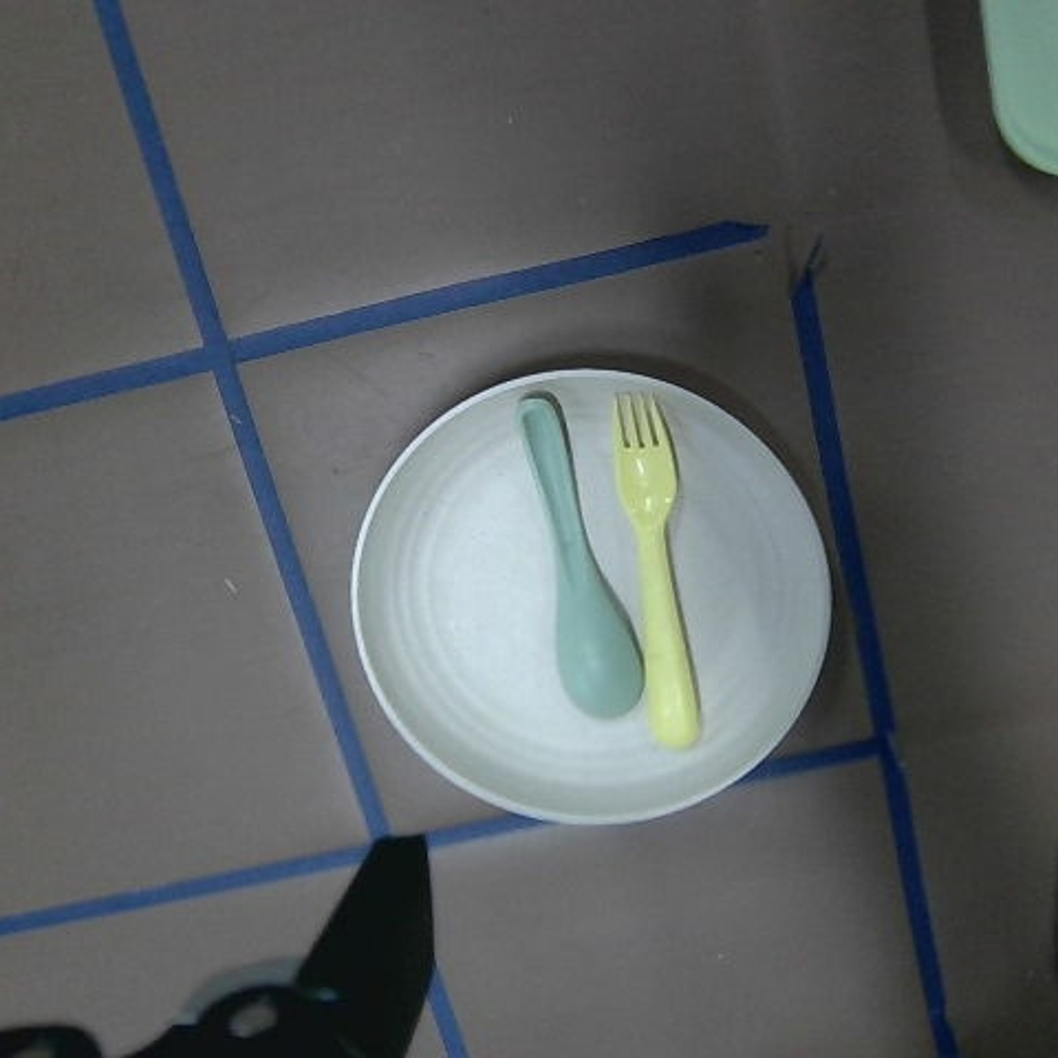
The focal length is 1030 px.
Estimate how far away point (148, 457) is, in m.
0.442
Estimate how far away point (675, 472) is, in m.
0.441
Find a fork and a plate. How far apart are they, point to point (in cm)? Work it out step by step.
Fork: pixel (646, 479), depth: about 43.6 cm
Plate: pixel (450, 571), depth: about 45.9 cm
Offset in the image plane: about 9.6 cm
Depth offset = 45.9 - 43.6 = 2.3 cm
Distance = sqrt(offset in the image plane^2 + depth offset^2) = sqrt(9.6^2 + 2.3^2) = 9.9 cm
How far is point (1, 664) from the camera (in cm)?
46.6
